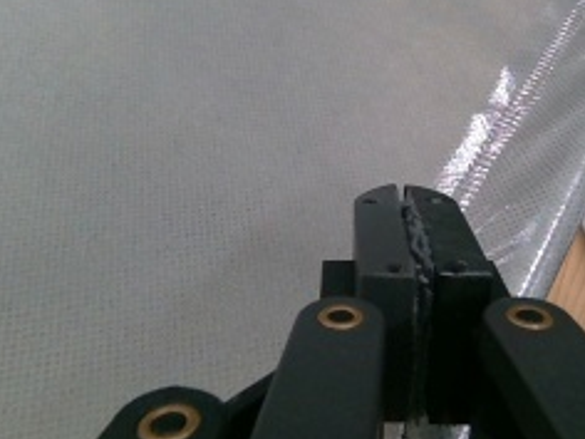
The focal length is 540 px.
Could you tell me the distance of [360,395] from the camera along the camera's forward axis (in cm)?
6.0

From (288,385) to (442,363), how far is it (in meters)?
0.033

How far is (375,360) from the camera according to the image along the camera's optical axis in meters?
0.065

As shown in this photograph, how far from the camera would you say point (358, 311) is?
0.248 ft

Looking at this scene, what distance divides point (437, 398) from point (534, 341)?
0.025 meters

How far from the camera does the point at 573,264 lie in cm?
32.3

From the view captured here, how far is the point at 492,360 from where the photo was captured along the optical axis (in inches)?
2.71

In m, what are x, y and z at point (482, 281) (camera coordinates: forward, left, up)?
(0.080, -0.029, -0.010)

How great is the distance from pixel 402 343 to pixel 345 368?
2.0 centimetres

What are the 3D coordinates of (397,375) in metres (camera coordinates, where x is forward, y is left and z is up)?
(0.082, -0.016, -0.024)

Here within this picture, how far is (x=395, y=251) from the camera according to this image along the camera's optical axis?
0.088 metres

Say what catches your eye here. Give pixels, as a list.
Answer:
- shelf (92, 152)

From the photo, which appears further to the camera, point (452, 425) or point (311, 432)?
point (452, 425)

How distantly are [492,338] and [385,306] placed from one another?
0.69 inches

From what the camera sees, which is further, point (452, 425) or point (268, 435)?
point (452, 425)

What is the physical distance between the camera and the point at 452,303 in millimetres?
81

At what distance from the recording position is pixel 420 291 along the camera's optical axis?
0.084 meters
